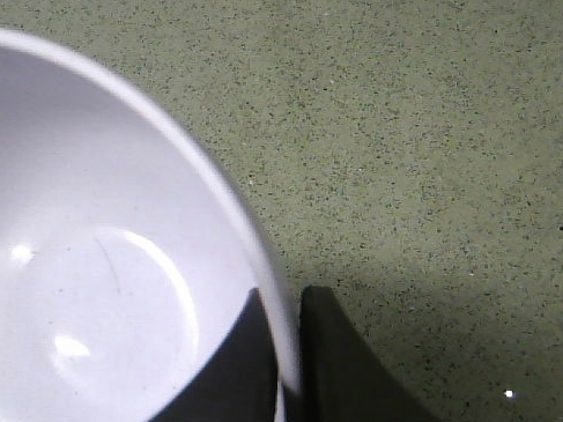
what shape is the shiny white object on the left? round, with a curved edge
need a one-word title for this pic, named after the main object Bowl
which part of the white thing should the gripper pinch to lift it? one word rim
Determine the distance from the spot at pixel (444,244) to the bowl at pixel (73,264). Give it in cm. About 29 centimetres.
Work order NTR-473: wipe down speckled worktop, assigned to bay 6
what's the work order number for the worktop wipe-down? NTR-473
